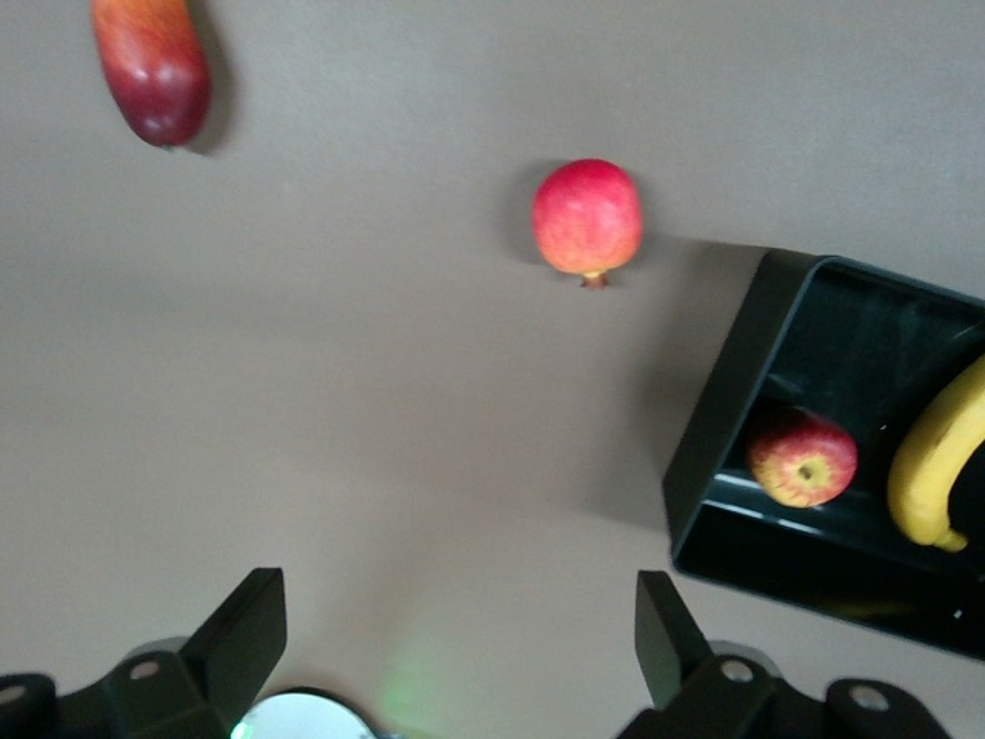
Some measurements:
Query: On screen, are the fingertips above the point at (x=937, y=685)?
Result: Yes
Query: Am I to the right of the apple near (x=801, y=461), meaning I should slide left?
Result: No
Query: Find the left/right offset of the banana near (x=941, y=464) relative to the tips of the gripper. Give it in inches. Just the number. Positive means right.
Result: 14
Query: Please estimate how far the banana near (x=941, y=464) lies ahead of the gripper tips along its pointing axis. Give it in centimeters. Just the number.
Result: 28
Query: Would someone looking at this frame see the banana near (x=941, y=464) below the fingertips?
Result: No
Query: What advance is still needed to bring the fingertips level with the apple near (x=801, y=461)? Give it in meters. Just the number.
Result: 0.26
